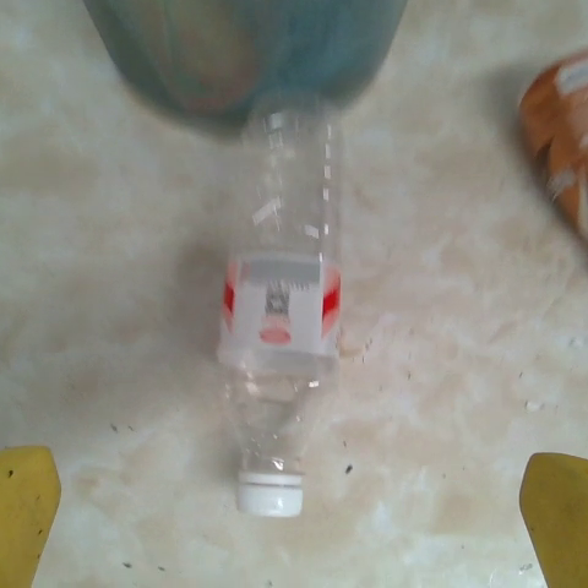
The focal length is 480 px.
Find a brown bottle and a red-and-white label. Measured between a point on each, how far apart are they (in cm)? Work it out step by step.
Brown bottle: at (586, 140), depth ≈ 27.8 cm
Red-and-white label: at (282, 297), depth ≈ 23.3 cm
Gap across the image ≈ 19.9 cm
Depth gap = 27.8 − 23.3 = 4.5 cm
Total distance = √(gap across the image² + depth gap²) = √(19.9² + 4.5²) = 20.4 cm
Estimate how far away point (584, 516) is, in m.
0.08
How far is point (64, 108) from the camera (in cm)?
33.9
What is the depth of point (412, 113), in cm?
34.6
